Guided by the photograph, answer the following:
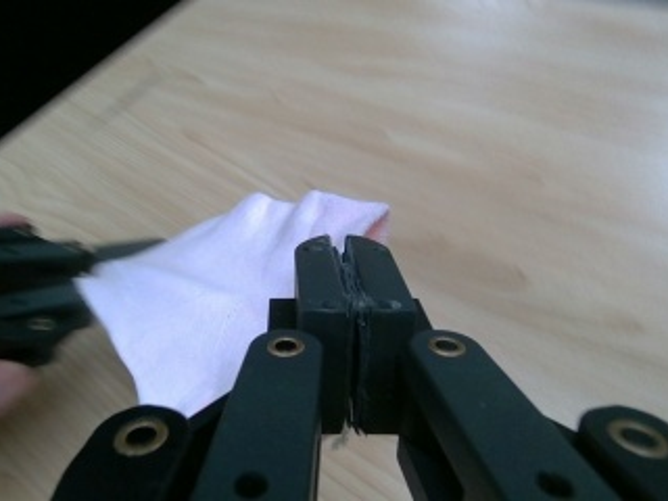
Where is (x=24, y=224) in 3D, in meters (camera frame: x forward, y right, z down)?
(0.200, -0.144, -0.012)

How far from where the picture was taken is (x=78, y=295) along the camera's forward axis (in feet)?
0.590

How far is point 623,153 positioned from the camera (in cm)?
25.6

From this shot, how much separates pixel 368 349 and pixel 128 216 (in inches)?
10.39

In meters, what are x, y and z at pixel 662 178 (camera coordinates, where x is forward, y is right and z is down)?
(0.242, 0.167, -0.037)

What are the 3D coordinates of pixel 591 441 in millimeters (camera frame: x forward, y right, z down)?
(58, 32, 24)

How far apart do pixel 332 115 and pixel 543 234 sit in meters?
0.159

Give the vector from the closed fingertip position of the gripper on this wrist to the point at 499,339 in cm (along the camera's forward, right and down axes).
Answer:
(9.6, 7.3, 3.3)

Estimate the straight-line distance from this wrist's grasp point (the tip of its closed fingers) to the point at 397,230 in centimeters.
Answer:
14.4

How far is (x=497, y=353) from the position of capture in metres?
0.205

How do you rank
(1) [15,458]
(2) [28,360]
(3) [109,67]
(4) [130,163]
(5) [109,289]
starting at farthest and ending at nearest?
(3) [109,67], (4) [130,163], (1) [15,458], (5) [109,289], (2) [28,360]

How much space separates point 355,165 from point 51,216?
22.0 cm

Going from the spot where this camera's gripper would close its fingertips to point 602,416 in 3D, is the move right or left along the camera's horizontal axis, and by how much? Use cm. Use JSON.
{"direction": "right", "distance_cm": 3.4}

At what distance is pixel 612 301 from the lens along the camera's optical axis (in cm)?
21.0

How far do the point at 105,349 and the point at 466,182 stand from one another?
0.727ft

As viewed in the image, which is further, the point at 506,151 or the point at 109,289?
the point at 506,151

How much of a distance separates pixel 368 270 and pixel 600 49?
0.304 metres

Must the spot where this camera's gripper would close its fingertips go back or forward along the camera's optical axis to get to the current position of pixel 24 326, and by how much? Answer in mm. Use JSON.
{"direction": "forward", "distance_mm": 47}

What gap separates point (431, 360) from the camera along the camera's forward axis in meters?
0.070

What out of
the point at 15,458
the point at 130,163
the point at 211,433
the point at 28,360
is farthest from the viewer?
the point at 130,163

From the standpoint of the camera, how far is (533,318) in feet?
0.693

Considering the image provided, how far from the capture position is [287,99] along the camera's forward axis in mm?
338

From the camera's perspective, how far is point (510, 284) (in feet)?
0.730

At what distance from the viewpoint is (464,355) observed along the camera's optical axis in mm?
71

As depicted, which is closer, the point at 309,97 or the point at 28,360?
the point at 28,360

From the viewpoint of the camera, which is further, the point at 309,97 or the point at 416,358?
the point at 309,97
